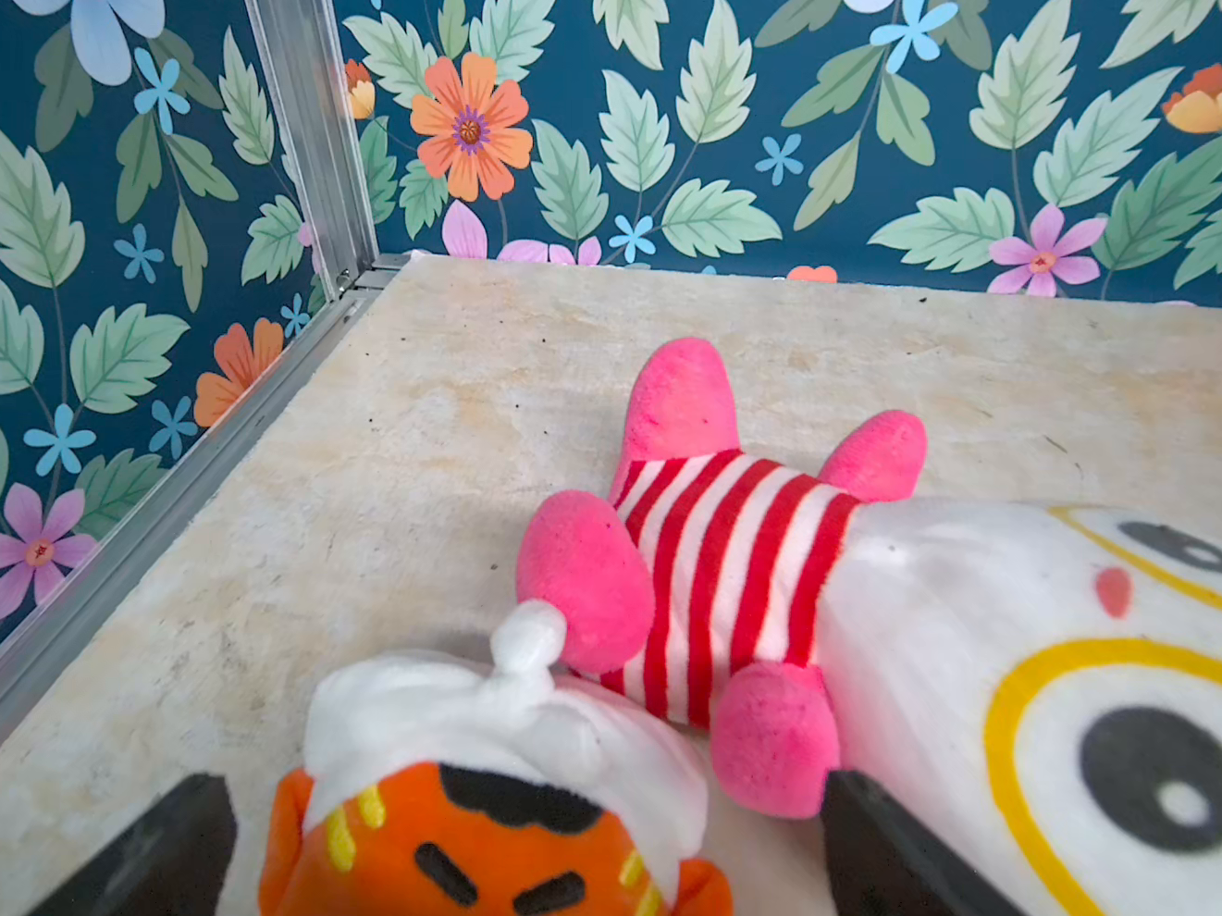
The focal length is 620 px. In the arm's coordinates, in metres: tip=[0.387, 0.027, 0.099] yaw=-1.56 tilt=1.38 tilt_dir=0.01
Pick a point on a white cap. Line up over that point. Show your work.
White cap: at (407, 708)
Where the gripper would land: (542, 884)
Error right in the picture ≈ -0.029 m
Error up in the picture ≈ 0.031 m
Picture right, in the arm's axes = (cos(yaw), sin(yaw)) = (cos(-1.56), sin(-1.56)) = (0.011, -1.000)
Picture up, in the arm's axes = (-sin(yaw), cos(yaw)) = (1.000, 0.011)
Move = error right · picture right + error up · picture up = -0.029 · (0.011, -1.000) + 0.031 · (1.000, 0.011) = (0.031, 0.029) m
New position = tip + move = (0.387, 0.027) + (0.031, 0.029) = (0.418, 0.056) m
Distance to move = √(0.031² + 0.029²) = 0.042 m
Lined up before the move (within 0.02 m)? 0.042 ≥ 0.02, so no
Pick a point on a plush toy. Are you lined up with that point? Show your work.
Plush toy: at (487, 827)
Where the gripper would land: (542, 884)
Error right in the picture ≈ -0.010 m
Error up in the picture ≈ 0.009 m
Picture right, in the arm's axes = (cos(yaw), sin(yaw)) = (cos(-1.56), sin(-1.56)) = (0.011, -1.000)
Picture up, in the arm's axes = (-sin(yaw), cos(yaw)) = (1.000, 0.011)
Move = error right · picture right + error up · picture up = -0.010 · (0.011, -1.000) + 0.009 · (1.000, 0.011) = (0.009, 0.010) m
New position = tip + move = (0.387, 0.027) + (0.009, 0.010) = (0.396, 0.037) m
Distance to move = √(0.009² + 0.010²) = 0.013 m
Lined up (within 0.02 m)? 0.013 < 0.02, so yes
